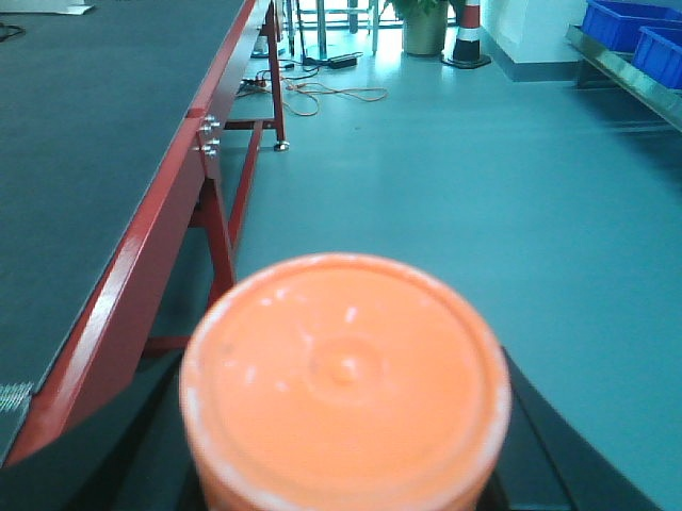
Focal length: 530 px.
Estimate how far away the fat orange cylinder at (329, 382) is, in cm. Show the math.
Real size ≈ 5.3 cm
Edge pixels: (180, 382), (508, 382)
Apparent size = 508 - 180 = 328 px
Distance = focal length × real size / apparent size = 530 × 5.3 / 328 = 8.6 cm
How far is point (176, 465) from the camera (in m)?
0.083
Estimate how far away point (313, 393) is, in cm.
8.4
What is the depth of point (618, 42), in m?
2.492
